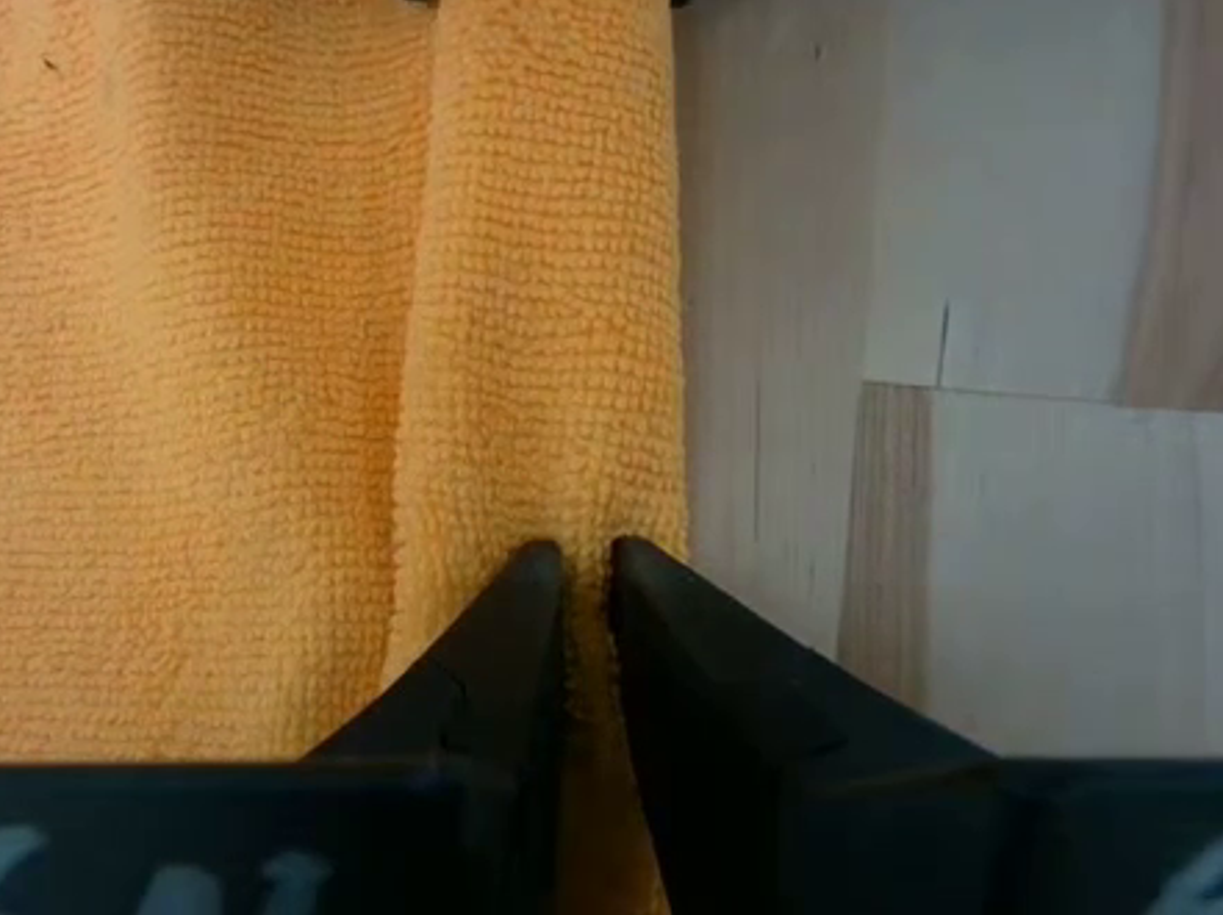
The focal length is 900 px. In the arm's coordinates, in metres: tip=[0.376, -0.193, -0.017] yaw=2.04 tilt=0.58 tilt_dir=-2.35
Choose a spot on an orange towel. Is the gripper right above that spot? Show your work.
Orange towel: pixel (156, 281)
Where the gripper would land: (589, 587)
Offset right in the picture ≈ -0.060 m
Offset up in the picture ≈ 0.044 m
Picture right, in the arm's axes = (cos(yaw), sin(yaw)) = (cos(2.04), sin(2.04)) = (-0.452, 0.892)
Picture up, in the arm's axes = (-sin(yaw), cos(yaw)) = (-0.892, -0.452)
Move = offset right × picture right + offset up × picture up = -0.060 × (-0.452, 0.892) + 0.044 × (-0.892, -0.452) = (-0.012, -0.073) m
New position = tip + move = (0.376, -0.193) + (-0.012, -0.073) = (0.364, -0.266) m
Length of the move = √((-0.012)² + (-0.073)²) = 0.074 m
Lined up (within 0.02 m)? 0.074 ≥ 0.02, so no
